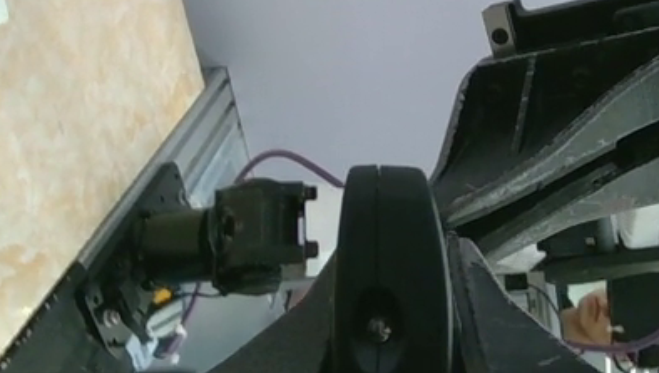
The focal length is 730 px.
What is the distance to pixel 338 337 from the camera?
0.264 ft

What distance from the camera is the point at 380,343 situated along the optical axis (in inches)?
3.12

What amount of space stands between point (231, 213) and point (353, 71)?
1.104 feet

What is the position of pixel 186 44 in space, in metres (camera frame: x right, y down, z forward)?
(-0.149, -0.151, 0.777)

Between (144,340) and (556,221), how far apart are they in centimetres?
48.4

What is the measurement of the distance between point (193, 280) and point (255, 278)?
2.70 inches

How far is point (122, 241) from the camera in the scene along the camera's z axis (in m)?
0.596

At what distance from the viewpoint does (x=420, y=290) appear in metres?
0.080

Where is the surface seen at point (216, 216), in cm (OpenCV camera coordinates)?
(-8.8, 2.3, 58.7)

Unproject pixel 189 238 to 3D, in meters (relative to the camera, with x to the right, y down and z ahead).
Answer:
(-0.110, 0.041, 0.598)

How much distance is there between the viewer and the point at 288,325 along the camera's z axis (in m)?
0.102

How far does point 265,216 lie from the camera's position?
1.866ft

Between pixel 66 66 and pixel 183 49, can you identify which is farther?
pixel 183 49

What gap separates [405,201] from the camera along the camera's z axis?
85mm

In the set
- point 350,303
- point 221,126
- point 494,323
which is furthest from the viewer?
point 221,126

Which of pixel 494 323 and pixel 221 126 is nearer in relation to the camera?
pixel 494 323

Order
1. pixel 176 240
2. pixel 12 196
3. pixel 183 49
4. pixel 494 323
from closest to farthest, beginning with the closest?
pixel 494 323 → pixel 12 196 → pixel 176 240 → pixel 183 49

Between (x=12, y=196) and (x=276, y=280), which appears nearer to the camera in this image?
(x=12, y=196)

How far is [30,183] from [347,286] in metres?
0.465

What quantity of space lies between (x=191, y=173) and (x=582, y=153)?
59.2cm

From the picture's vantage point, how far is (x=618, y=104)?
19.9cm

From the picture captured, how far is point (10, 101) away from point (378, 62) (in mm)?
455

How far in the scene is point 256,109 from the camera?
90.2 cm
